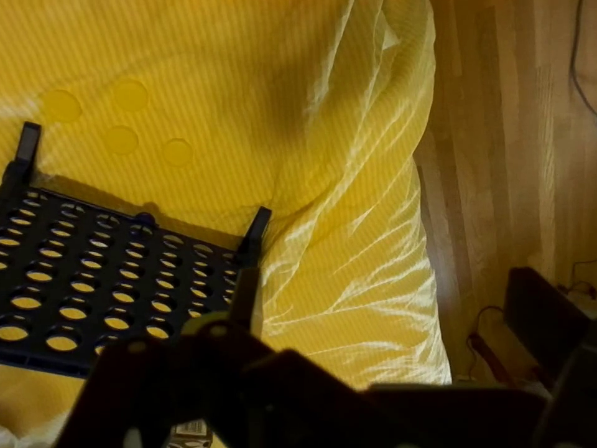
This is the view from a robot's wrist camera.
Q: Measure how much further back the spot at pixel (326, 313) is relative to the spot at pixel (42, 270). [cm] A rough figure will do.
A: 23 cm
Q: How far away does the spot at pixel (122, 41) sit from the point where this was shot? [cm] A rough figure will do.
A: 44 cm
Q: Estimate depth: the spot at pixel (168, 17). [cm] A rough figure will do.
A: 43 cm
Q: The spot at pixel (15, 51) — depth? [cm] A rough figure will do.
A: 43 cm
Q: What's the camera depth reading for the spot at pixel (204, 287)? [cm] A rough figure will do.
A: 47 cm
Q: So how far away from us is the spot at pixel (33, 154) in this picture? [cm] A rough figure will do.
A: 48 cm
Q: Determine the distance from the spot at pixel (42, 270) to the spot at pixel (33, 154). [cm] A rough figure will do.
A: 16 cm
